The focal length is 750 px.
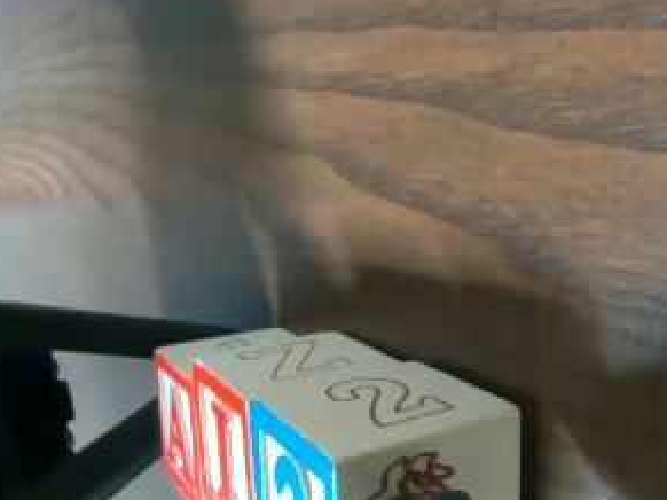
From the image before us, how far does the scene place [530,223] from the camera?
101 mm

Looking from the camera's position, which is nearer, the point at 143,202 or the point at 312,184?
the point at 312,184

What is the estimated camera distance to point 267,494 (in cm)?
11.4

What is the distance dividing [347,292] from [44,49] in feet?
0.98

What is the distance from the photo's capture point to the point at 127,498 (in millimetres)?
364

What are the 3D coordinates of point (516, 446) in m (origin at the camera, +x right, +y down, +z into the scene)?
(0.026, 0.028, 0.104)

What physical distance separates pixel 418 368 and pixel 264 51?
8.3cm

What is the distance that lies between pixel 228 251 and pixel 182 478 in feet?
0.22

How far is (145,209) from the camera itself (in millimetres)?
268

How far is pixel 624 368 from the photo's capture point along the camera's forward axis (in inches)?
3.50

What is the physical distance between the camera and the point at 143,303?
0.946 feet

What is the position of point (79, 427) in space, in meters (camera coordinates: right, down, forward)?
(-0.132, 0.093, 0.402)

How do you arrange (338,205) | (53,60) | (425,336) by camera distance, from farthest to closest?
1. (53,60)
2. (338,205)
3. (425,336)

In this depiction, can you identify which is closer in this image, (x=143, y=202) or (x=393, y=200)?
(x=393, y=200)

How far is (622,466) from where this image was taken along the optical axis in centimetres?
9.1

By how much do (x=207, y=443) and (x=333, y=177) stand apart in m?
0.06

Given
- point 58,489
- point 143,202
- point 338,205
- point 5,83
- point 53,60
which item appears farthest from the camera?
point 5,83

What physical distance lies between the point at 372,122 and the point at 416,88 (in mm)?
14

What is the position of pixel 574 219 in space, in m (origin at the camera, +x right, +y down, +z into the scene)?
(0.031, -0.004, 0.094)

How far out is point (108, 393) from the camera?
35.2 cm

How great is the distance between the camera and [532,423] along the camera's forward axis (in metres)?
0.10

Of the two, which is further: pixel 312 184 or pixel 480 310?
pixel 312 184

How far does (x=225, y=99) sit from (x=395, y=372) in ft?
0.32
